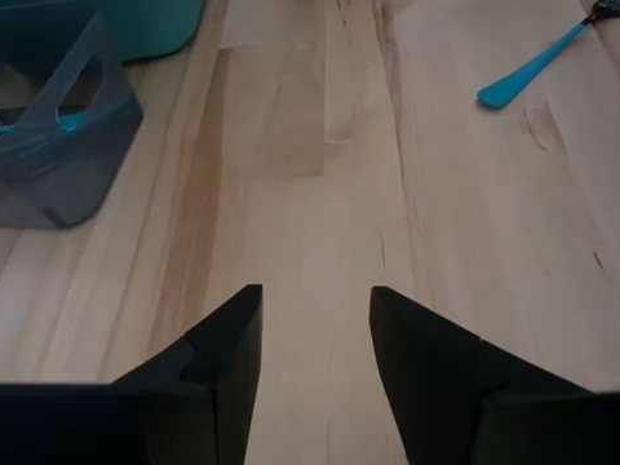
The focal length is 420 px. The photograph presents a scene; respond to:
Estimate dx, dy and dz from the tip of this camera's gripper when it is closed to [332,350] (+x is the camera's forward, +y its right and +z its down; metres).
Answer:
(0.092, 0.007, 0.037)

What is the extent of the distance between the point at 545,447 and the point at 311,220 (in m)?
0.201

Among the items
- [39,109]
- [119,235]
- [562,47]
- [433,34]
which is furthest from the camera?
[433,34]

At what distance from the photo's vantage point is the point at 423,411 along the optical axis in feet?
0.254

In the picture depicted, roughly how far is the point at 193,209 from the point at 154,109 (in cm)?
11.4

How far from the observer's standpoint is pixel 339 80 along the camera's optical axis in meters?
0.308

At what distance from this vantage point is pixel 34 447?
0.111 feet

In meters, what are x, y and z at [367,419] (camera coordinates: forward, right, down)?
(0.184, 0.025, 0.082)

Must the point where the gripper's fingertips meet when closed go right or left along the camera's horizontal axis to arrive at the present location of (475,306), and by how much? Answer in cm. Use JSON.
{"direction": "right", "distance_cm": 7.5}

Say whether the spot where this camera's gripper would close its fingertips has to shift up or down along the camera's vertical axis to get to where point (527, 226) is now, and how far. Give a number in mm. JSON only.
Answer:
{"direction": "up", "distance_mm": 23}

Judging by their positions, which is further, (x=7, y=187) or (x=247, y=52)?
(x=247, y=52)

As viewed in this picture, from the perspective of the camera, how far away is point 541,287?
0.205 metres

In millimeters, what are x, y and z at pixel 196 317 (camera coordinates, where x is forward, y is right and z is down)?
(222, -61, 46)

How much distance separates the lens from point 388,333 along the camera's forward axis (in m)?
0.093

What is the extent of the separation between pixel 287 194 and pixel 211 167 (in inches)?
2.40

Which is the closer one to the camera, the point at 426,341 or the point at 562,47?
the point at 426,341

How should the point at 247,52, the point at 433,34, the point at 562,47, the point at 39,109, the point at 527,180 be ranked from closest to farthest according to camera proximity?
1. the point at 39,109
2. the point at 527,180
3. the point at 562,47
4. the point at 433,34
5. the point at 247,52

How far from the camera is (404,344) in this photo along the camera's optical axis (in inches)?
3.32

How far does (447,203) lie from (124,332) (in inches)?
7.56

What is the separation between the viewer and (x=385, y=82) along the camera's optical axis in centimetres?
30.0

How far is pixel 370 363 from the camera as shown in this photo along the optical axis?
197 millimetres

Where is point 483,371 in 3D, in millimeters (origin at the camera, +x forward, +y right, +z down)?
(65, 26, 21)

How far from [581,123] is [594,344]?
13.6 cm

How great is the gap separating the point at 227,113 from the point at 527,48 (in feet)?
0.704

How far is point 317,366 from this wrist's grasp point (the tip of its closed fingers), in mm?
100

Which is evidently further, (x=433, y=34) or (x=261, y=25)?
(x=261, y=25)

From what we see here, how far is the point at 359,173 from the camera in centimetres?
25.8
